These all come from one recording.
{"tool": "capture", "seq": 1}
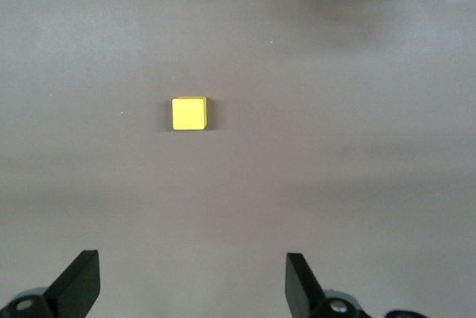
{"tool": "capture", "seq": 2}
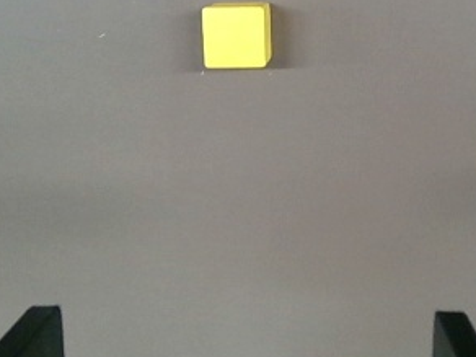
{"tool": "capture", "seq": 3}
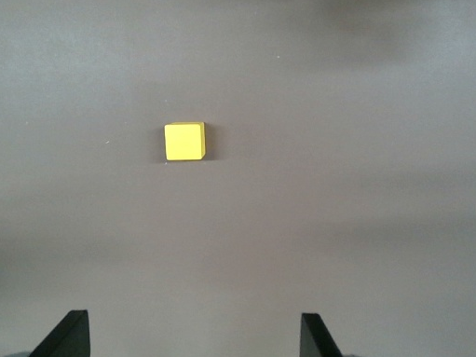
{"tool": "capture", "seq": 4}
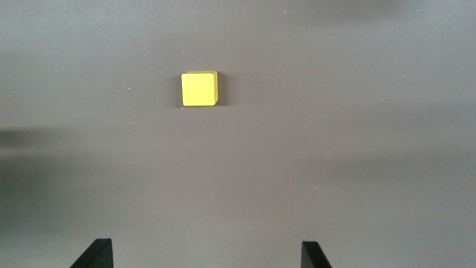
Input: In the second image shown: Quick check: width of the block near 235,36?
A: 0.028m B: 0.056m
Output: B
